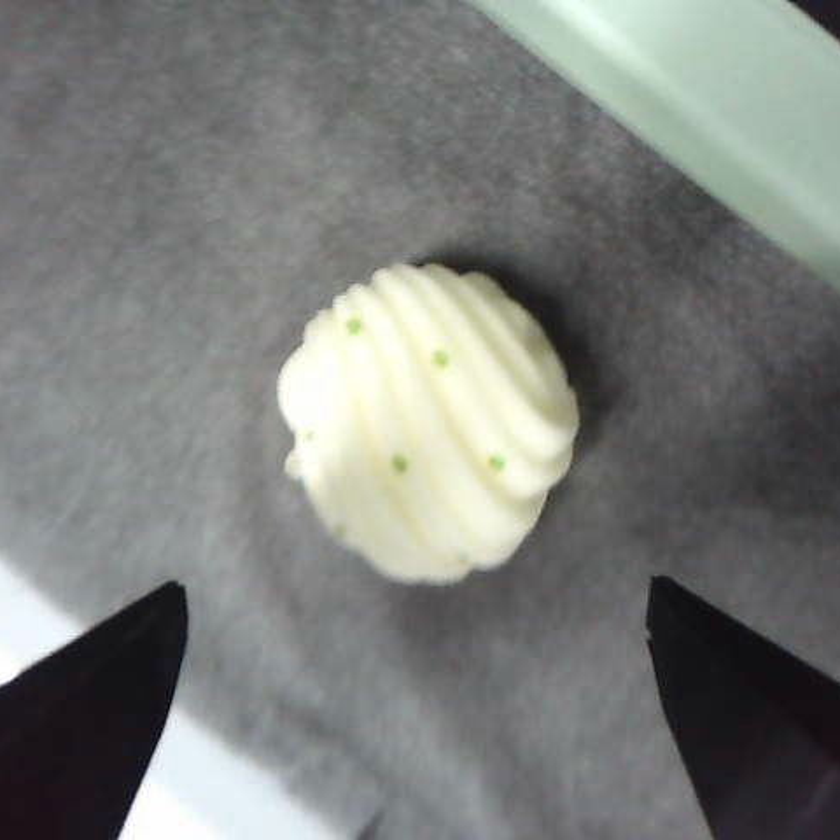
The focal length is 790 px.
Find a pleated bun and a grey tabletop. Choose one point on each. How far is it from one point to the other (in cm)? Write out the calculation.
Pleated bun: at (429, 422), depth ≈ 13.2 cm
Grey tabletop: at (55, 263), depth ≈ 16.8 cm
Gap across the image ≈ 8.5 cm
Depth gap = 16.8 − 13.2 = 3.6 cm
Straight-line distance = √(gap across the image² + depth gap²) = √(8.5² + 3.6²) = 9.2 cm
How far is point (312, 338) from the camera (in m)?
0.145
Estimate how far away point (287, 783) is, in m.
0.174
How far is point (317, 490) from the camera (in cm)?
14.2
